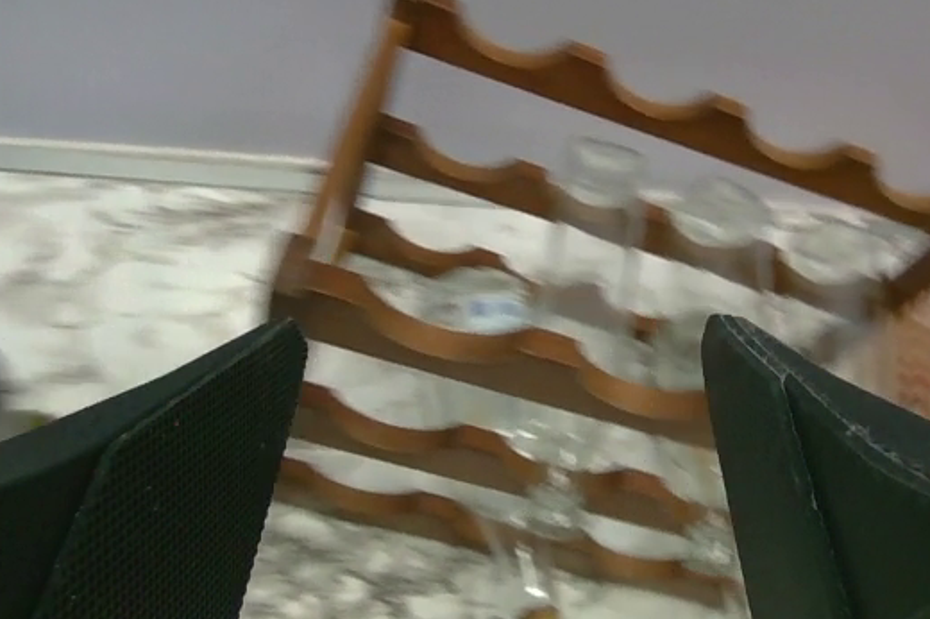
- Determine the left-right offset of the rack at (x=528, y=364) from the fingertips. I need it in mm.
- right 4 mm
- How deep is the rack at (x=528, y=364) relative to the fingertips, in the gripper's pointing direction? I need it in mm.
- approx. 90 mm
